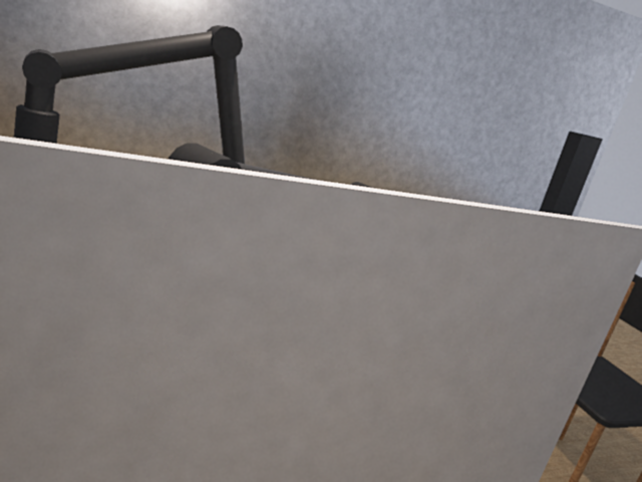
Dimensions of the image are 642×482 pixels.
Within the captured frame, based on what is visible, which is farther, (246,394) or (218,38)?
(218,38)

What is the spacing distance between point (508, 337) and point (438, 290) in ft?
0.699

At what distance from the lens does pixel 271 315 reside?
76.2 cm

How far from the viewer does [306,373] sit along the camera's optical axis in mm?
828

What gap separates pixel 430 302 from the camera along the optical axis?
85.9 centimetres

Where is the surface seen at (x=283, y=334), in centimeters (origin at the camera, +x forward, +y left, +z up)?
(78.3, 5.9, -14.7)

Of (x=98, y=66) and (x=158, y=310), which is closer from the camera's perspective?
(x=158, y=310)

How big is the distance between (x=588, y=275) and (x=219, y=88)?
807mm

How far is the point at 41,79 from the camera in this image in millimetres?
848

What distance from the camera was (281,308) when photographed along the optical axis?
2.505ft

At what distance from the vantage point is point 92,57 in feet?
2.872

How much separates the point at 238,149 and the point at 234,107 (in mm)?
85

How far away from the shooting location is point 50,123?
2.887 ft

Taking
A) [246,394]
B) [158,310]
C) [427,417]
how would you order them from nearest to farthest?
1. [158,310]
2. [246,394]
3. [427,417]

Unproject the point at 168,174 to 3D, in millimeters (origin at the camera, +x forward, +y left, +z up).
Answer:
(631, 193, 84)

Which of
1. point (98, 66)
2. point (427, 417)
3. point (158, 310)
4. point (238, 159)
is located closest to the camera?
point (158, 310)

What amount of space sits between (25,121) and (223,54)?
1.198ft

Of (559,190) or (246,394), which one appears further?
(559,190)

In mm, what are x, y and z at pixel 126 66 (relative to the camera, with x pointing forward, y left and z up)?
(907, 352, 315)

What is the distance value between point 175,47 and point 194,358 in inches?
22.23

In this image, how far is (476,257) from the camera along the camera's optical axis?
85.5 cm

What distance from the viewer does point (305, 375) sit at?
0.829m

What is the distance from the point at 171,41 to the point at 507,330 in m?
0.826
